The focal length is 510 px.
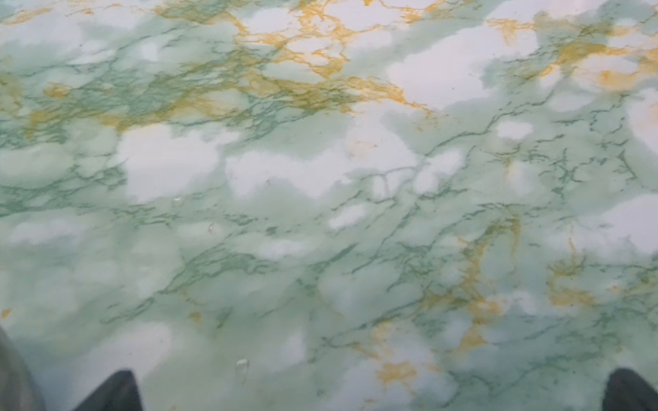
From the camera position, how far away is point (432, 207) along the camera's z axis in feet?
0.71

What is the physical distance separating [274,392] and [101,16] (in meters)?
0.23

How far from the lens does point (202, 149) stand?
0.24m

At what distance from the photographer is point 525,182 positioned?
22.0cm

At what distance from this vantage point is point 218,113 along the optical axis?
0.816ft

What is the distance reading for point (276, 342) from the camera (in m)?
0.19

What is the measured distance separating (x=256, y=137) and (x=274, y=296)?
0.07 meters

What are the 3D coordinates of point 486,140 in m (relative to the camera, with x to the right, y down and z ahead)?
(0.075, -0.029, 0.232)

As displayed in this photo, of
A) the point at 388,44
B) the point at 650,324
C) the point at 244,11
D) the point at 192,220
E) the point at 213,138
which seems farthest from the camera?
the point at 244,11

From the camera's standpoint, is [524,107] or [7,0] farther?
[7,0]

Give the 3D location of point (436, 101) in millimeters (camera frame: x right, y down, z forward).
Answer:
(55, -50, 247)

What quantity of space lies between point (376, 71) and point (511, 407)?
0.16 m

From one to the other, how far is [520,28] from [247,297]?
0.666 feet

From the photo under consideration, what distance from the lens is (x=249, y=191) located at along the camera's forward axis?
8.83 inches

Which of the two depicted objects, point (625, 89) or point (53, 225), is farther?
point (625, 89)

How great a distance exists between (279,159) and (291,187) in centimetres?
1.6

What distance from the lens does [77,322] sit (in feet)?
0.65

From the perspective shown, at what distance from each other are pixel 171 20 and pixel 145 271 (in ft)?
0.49

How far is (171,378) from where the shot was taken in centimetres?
18.7

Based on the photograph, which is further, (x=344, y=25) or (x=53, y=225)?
(x=344, y=25)

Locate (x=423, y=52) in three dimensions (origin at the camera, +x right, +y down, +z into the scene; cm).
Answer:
(5.3, -8.0, 26.7)

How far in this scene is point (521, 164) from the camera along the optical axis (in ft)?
0.74

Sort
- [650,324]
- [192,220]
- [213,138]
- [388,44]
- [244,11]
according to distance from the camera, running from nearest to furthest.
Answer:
[650,324], [192,220], [213,138], [388,44], [244,11]
